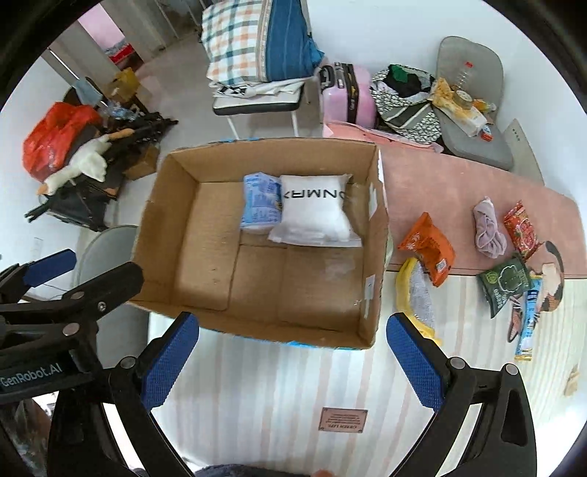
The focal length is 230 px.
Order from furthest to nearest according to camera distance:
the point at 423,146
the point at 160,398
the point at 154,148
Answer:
1. the point at 154,148
2. the point at 423,146
3. the point at 160,398

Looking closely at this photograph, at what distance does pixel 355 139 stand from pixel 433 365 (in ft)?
3.008

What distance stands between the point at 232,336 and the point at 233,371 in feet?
0.203

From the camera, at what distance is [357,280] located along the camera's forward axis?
12.63 inches

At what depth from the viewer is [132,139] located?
3.948ft

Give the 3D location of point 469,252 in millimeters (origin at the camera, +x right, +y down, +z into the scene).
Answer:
(312, 7, 305)

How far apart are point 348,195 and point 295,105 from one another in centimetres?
71.7

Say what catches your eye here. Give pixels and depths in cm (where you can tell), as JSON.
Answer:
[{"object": "open cardboard box", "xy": [374, 235], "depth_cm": 27.3}, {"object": "yellow-edged cloth", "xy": [418, 294], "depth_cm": 27.8}, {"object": "blue tissue pack", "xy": [259, 207], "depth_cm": 33.2}, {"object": "blue stick pack", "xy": [528, 319]}, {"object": "white pillow pack", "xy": [314, 215], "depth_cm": 29.8}, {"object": "striped white bedcover", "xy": [286, 389], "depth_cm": 30.7}]

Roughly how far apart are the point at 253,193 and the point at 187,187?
150 mm

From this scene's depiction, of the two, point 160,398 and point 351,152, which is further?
point 351,152

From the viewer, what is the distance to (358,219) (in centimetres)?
34.2

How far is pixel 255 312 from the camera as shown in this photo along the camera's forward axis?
335 millimetres

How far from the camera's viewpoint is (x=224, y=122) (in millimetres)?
1402

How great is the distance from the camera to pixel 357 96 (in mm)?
714

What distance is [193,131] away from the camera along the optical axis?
144.2 centimetres

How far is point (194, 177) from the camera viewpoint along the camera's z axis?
39.3 centimetres

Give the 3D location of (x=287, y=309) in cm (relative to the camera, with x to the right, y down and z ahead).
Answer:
(-0.5, 8.9, 32.8)

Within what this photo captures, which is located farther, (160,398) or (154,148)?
(154,148)
